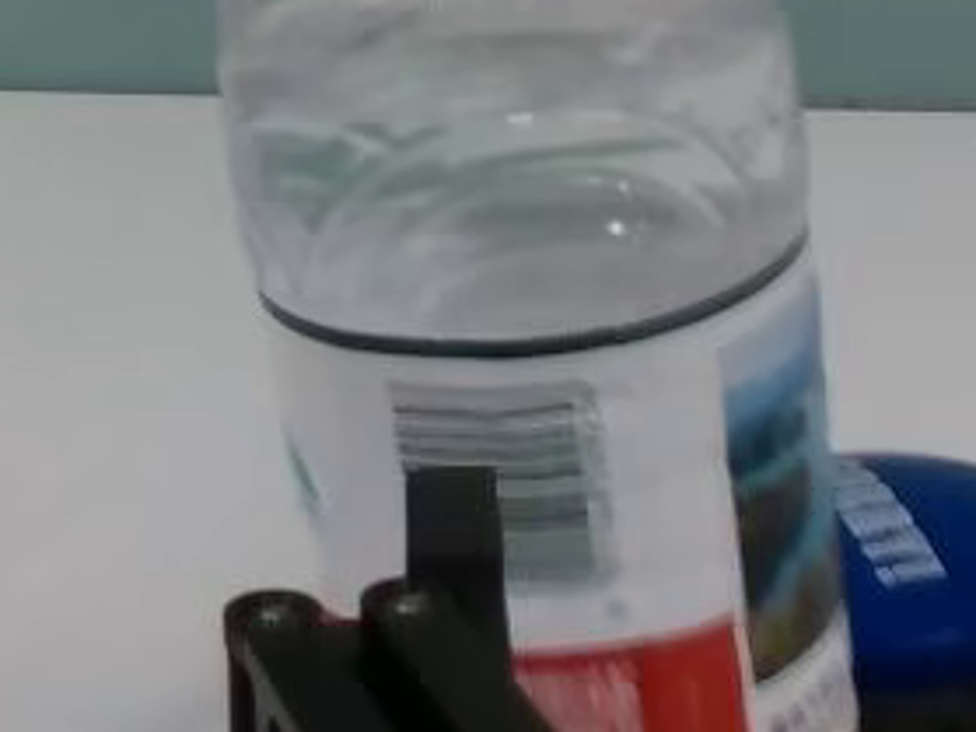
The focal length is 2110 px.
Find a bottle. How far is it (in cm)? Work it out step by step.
Position in the image: (515, 127)
Edge pixels: (220, 72), (781, 22)
Size in pixels = √((781 − 220)² + (72 − 22)²) = 563 px
Real size ≈ 5.9 cm
Distance = focal length × real size / size in pixels = 2110 × 5.9 / 563 = 22.1 cm
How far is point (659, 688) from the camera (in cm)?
22.9
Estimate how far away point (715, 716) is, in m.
0.232
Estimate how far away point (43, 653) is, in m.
0.429
